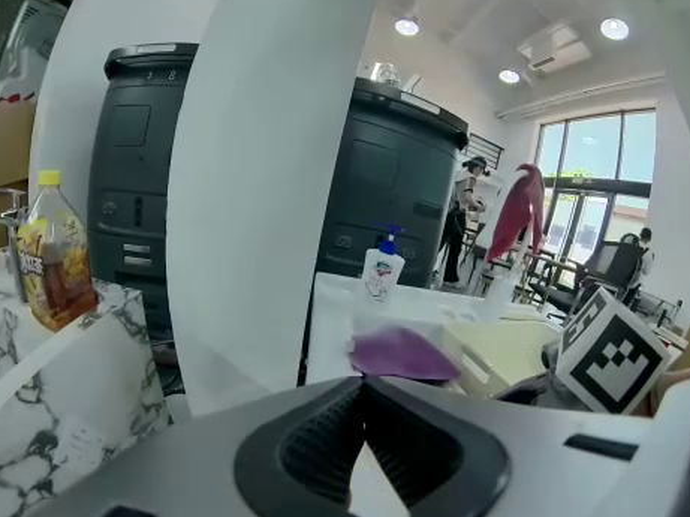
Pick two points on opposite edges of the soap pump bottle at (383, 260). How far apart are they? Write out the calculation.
True size ≈ 15.3 cm
Edge pixels: (370, 303), (395, 227)
Apparent size = √((395 - 370)² + (303 - 227)²) = 80 px
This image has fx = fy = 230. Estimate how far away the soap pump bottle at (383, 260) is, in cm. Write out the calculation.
Distance = focal length · true size / apparent size = 230 · 15.3 / 80 = 44.0 cm
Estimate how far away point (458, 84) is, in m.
4.650
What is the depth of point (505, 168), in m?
5.428
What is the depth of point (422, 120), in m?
0.612
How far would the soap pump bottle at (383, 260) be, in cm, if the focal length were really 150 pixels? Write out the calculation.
Distance = focal length · true size / apparent size = 150 · 15.3 / 80 = 28.7 cm
